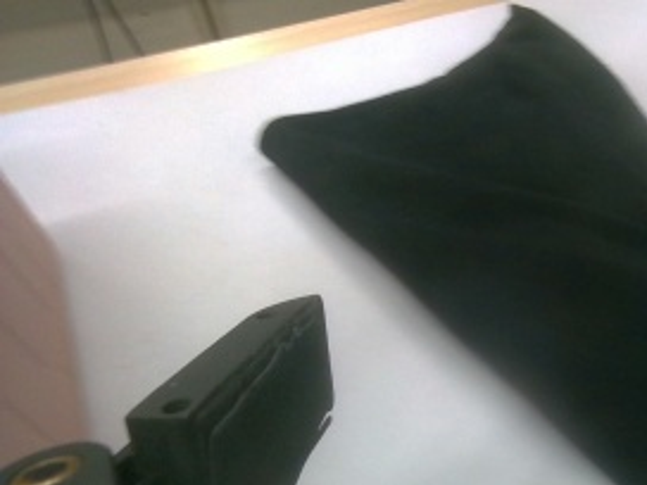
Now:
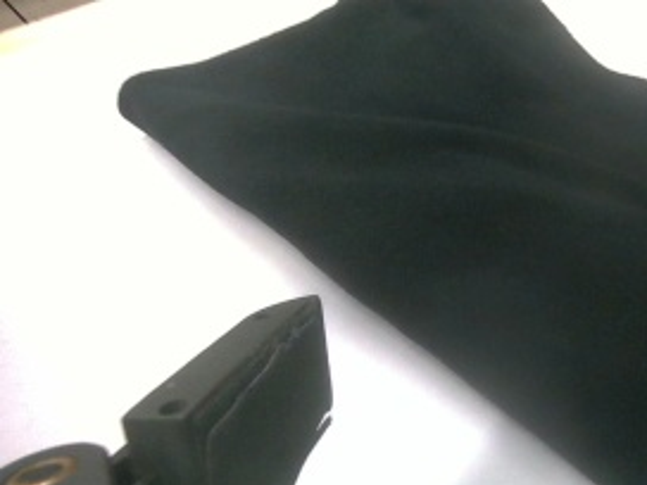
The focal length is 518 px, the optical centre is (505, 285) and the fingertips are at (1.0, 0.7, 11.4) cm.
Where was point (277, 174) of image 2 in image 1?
[397, 221]
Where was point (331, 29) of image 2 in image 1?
[443, 97]
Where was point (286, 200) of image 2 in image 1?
[406, 246]
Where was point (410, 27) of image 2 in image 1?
[515, 104]
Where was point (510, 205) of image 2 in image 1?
[590, 273]
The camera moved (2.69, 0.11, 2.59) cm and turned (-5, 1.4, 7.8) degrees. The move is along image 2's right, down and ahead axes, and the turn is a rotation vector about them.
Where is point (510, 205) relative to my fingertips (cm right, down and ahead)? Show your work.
Same point in image 1: (590, 273)
Lens distortion: small
Without the rotation = (590, 273) rotated by (5, -1.4, -7.8) degrees = (572, 217)
Disparity in x = 572 - 510 = 62 px
Pixels from centre = 572 - 505 = 67 px
Depth = (focal length * move right - pixels from centre * move ahead) / disparity = (518 * 2.69 - 67 * 2.59) / 62 = (1393.42 - 173.53) / 62 = 1219.89 / 62 = 19.7 cm
Right of the camera = (x - centre x) * depth / focal length = (510 - 505) * 19.7 / 518 = 0.2 cm
Down from the camera = (y - centre y) * depth / focal length = (205 - 285) * 19.7 / 518 = -3.0 cm
From the fingertips = (right, down, depth) - fingertips = (0.2, -3.0, 19.7) - (1.0, 0.7, 11.4) = (-0.8, -3.7, 8.3) cm
Would the fingertips close on that exact spot? no
